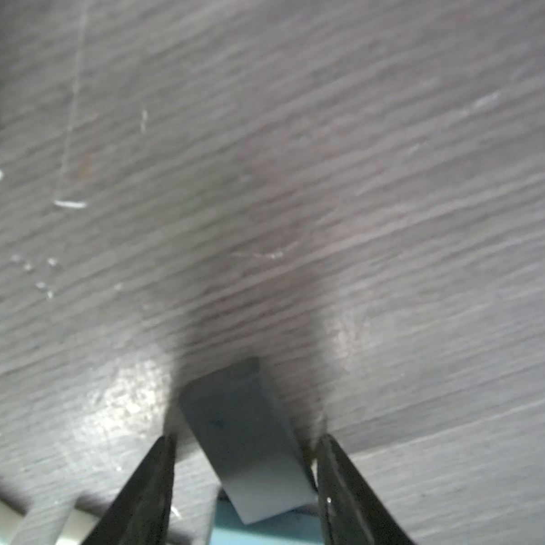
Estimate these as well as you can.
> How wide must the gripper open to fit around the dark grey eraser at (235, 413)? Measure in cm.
2.5 cm
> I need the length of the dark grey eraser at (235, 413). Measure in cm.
4.6 cm
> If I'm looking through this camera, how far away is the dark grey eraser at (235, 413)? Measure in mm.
85 mm
